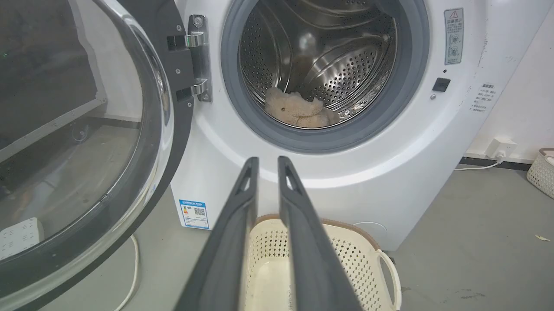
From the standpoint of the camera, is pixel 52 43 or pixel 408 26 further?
pixel 408 26

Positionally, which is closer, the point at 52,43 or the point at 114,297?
the point at 52,43

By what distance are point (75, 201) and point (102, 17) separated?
0.227m

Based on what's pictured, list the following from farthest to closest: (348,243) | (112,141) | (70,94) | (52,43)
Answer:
(348,243)
(112,141)
(70,94)
(52,43)

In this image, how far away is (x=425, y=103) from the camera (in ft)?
1.214

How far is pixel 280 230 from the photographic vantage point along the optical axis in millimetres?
523

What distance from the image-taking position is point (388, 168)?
433 millimetres

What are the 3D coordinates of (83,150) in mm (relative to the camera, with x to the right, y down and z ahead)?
(-242, -7, 256)

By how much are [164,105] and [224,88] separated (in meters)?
0.180

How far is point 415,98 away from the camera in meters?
0.368

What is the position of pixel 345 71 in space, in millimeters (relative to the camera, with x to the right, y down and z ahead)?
(224, -276, 688)

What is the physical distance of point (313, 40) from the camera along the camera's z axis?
0.648 metres

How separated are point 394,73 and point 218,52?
31.3 centimetres

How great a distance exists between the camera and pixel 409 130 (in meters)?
0.401

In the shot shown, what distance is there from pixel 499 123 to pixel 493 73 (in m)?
0.887

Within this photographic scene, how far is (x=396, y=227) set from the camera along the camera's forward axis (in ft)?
1.735

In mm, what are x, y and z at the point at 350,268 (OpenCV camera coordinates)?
(176, 274, 513)

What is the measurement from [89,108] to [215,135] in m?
0.220

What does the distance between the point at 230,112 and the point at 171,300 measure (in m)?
0.445

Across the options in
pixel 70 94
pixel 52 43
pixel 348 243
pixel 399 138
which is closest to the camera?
pixel 52 43

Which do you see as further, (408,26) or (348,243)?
(348,243)

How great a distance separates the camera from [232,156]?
45.3 cm

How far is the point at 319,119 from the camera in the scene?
0.586 meters
